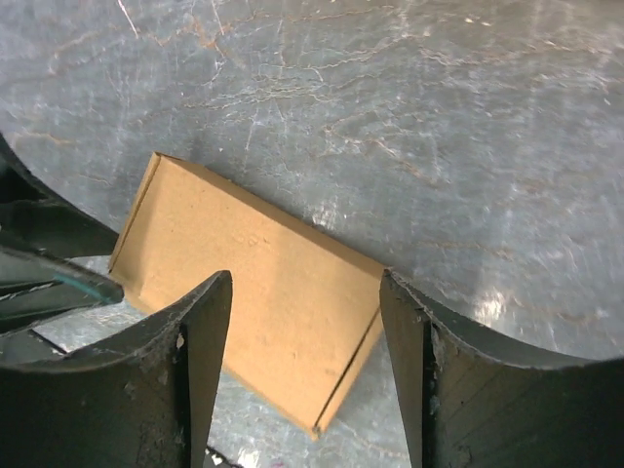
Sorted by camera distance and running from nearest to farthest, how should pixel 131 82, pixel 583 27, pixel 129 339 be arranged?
pixel 129 339 < pixel 583 27 < pixel 131 82

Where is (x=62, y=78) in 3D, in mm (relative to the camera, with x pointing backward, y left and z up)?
(-362, 238, 150)

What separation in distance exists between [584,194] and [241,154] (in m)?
0.224

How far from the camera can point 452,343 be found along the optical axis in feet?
0.262

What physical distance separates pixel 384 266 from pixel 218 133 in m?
0.164

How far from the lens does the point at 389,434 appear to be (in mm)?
244

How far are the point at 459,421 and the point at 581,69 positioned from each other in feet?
0.753

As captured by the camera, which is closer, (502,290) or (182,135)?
(502,290)

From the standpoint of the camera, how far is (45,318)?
22.5 cm

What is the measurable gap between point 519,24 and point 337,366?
0.227 meters

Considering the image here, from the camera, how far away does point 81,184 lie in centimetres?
34.8

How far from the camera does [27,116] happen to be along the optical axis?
378mm

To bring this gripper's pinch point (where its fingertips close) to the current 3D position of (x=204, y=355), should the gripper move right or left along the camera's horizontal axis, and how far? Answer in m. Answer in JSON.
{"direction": "left", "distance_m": 0.028}

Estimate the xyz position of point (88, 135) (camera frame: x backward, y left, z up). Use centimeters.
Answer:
(-34.7, 20.4, 9.2)

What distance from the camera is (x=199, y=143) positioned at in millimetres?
304

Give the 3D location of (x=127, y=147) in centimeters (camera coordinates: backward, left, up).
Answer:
(-33.0, 15.9, 7.6)

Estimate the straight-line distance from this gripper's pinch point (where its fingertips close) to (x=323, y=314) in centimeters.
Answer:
6.5

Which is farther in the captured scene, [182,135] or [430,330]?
[182,135]

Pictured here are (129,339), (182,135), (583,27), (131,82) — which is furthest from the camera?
(131,82)

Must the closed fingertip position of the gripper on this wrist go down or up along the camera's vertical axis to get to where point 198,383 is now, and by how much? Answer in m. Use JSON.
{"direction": "down", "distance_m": 0.022}

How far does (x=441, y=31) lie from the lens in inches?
9.53

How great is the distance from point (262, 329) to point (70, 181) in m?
0.259

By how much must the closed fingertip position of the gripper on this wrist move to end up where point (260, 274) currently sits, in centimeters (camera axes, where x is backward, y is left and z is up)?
(-7.3, 2.7, -0.5)

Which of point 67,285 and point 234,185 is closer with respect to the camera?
point 67,285

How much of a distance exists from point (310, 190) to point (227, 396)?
0.166 meters

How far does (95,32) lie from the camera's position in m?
0.349

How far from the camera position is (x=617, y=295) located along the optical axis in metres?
0.205
